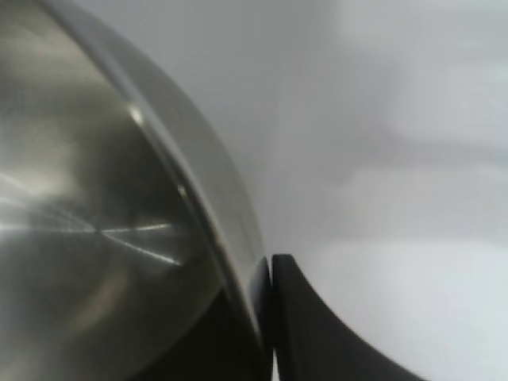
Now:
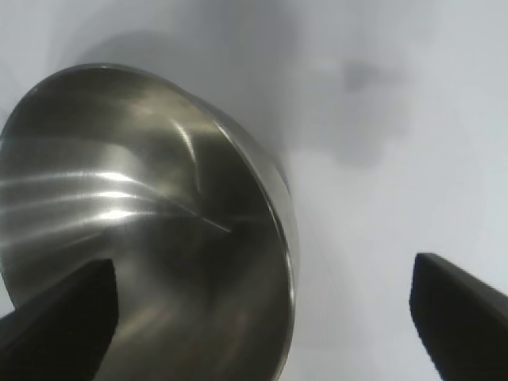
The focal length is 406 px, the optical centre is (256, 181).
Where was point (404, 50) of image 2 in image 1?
out of view
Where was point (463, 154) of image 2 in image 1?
out of view
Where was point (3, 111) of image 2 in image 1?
out of view
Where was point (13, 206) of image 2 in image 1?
out of view
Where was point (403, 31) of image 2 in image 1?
out of view
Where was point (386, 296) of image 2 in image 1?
out of view
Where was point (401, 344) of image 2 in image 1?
out of view
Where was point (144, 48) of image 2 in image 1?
out of view
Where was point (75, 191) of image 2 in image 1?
out of view
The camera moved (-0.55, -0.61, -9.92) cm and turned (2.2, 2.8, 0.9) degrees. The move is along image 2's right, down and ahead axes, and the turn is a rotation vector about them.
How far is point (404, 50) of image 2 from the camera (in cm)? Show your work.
In image 1: out of view, so can't triangulate
Depth ~ 22.9 cm
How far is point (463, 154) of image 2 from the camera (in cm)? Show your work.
In image 1: out of view, so can't triangulate
Depth ~ 22.6 cm
